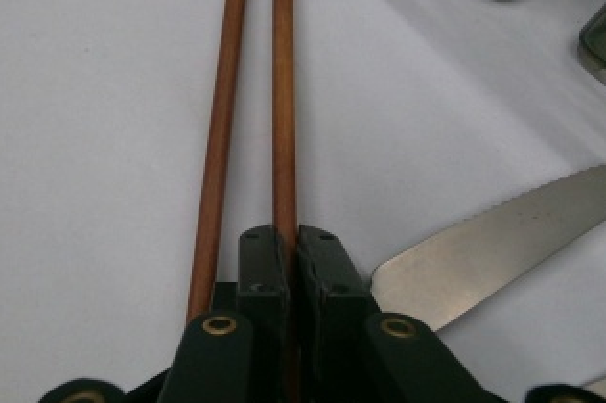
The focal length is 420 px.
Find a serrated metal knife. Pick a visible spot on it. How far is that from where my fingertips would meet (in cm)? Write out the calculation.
Where the fingertips would meet: at (276, 260), depth ≈ 11.2 cm
Serrated metal knife: at (507, 237), depth ≈ 10.9 cm
Ahead = object depth - fingertip depth = 10.9 - 11.2 = -0.3 cm
Right of the fingertips ≈ 6.0 cm
Down from the fingertips ≈ -0.6 cm
Distance = √(ahead² + right² + down²) = √((-0.3)² + 6.0² + (-0.6)²) = 6.0 cm
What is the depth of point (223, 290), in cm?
9.2
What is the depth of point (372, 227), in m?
0.12
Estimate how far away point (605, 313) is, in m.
0.10
